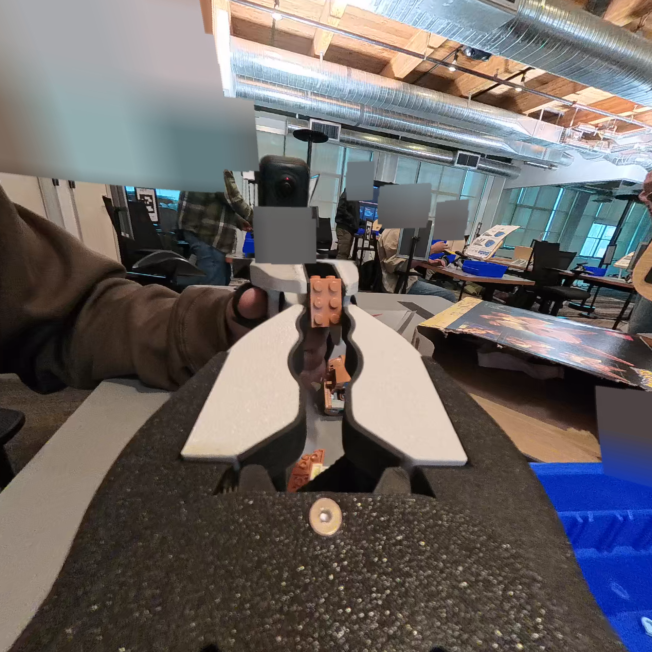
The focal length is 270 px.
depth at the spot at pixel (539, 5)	213 centimetres
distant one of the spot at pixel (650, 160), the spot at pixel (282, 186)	the spot at pixel (650, 160)
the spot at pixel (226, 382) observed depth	8 centimetres
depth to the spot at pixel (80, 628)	4 centimetres
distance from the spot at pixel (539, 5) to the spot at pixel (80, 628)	370 centimetres
